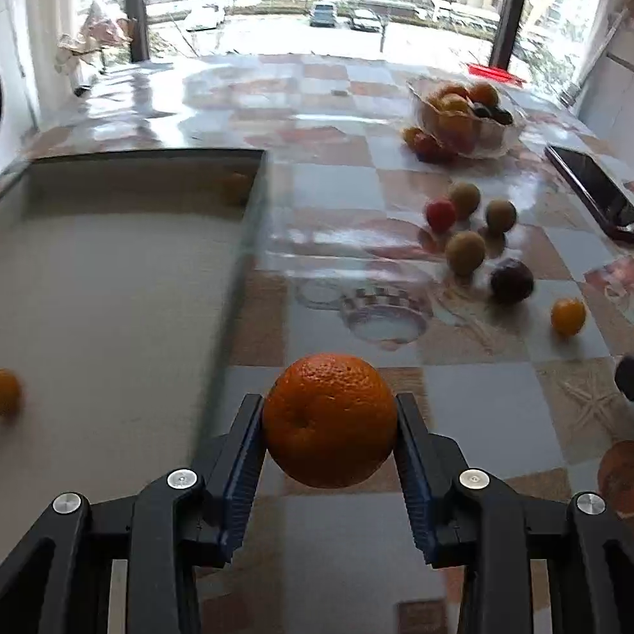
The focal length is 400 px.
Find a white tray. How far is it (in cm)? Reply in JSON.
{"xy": [95, 276], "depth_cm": 20.3}
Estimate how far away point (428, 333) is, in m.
0.20
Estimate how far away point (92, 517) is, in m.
0.06
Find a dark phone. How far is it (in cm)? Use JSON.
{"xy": [618, 218], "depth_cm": 29.3}
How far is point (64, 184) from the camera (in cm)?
25.4
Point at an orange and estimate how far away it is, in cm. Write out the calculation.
Position in the image: (330, 409)
Opposite edges: (262, 420), (396, 420)
Size in the image = 396 - 262 = 134 px
Actual size ≈ 3.5 cm
Distance = focal length · actual size / size in the image = 400 · 3.5 / 134 = 10.4 cm
